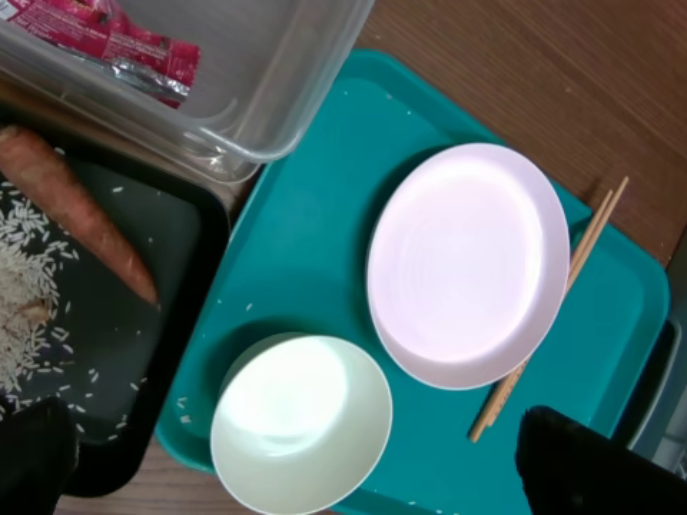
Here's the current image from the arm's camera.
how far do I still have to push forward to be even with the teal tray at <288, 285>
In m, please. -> 0.212 m
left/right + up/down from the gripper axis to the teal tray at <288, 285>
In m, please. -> 0.006 m left, 0.087 m down
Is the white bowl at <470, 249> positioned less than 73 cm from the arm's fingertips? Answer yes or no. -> yes
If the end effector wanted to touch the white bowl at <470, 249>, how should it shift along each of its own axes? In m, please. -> 0.137 m right, 0.083 m down, 0.263 m forward
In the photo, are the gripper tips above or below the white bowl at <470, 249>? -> below
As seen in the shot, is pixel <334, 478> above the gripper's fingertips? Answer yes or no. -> no
